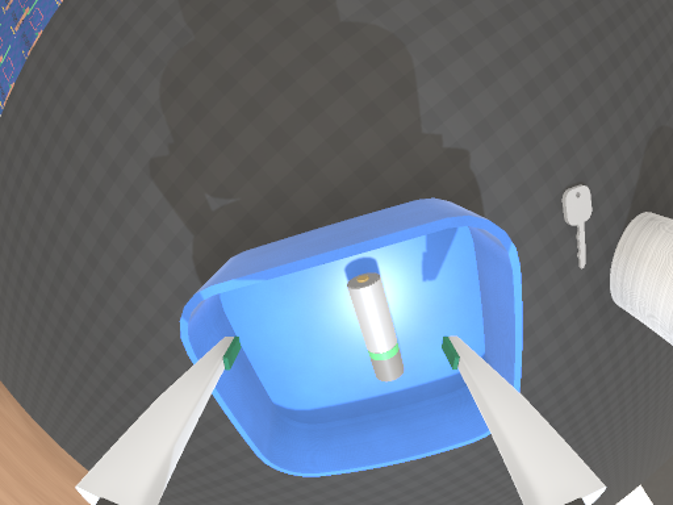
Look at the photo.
Prompt: how far apart the tray at (320, 351) and the battery at (376, 325)
1. 48mm
2. 96mm
Response: 1

Prompt: Let me check the distance from pixel (65, 263) to the key at (577, 215).
1. 196mm
2. 368mm
Response: 2

Prompt: Any idea how far pixel (258, 100) is from pixel (279, 12)?
1. 53mm
2. 34mm
3. 22mm
4. 14mm
Response: 1

